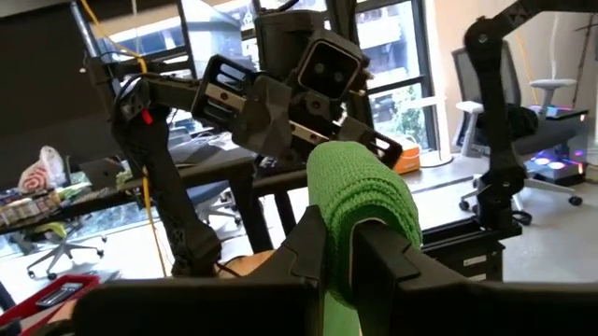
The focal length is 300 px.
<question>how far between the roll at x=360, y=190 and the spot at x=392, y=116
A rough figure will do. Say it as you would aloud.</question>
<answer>Three hundred twenty-four centimetres.</answer>
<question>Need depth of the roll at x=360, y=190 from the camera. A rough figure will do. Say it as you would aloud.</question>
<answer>Nine centimetres.</answer>
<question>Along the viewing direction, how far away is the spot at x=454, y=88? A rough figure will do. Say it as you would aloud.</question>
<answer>Two hundred eighty centimetres.</answer>
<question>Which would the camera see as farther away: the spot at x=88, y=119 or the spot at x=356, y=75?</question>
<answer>The spot at x=88, y=119.</answer>
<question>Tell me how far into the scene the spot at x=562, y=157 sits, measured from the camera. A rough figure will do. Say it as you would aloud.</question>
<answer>Two hundred eleven centimetres.</answer>
